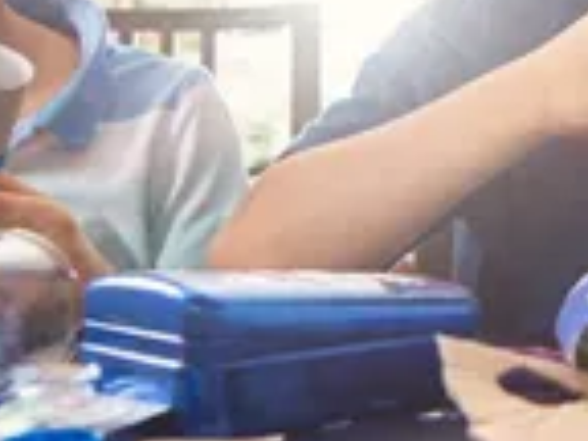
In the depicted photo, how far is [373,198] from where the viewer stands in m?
0.99

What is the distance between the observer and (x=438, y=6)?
1216 mm

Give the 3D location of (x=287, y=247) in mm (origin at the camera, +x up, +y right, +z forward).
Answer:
(-17, -1, 991)

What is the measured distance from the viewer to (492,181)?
1057 millimetres

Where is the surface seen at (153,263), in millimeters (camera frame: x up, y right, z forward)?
(-34, -104, 1258)

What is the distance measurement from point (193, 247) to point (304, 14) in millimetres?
1099

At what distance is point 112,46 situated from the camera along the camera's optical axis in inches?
55.3

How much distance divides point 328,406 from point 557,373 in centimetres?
9

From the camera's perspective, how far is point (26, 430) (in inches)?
23.1

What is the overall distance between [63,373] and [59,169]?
574mm

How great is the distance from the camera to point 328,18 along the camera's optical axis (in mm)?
4916

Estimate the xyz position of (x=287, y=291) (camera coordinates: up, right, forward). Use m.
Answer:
(-0.03, 0.00, 0.62)

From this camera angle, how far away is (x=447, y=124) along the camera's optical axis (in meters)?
0.98

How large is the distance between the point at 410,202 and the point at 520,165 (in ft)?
0.41

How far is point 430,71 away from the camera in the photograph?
1156 millimetres

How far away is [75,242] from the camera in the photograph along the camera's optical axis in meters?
0.95
